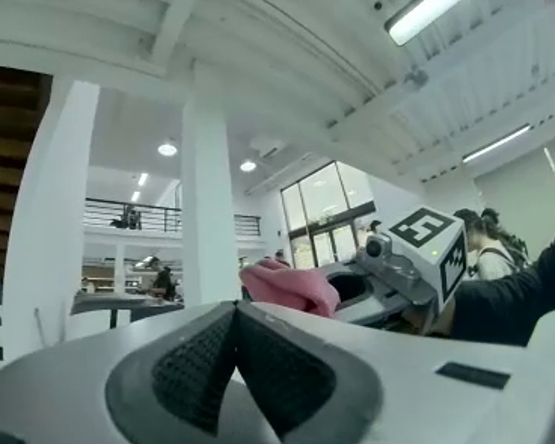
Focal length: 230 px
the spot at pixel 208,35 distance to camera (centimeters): 115.6
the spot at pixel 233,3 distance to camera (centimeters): 98.4
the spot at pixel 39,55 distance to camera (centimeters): 64.1
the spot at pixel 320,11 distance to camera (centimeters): 112.4
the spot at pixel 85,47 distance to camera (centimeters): 77.3
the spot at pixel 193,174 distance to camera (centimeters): 112.6
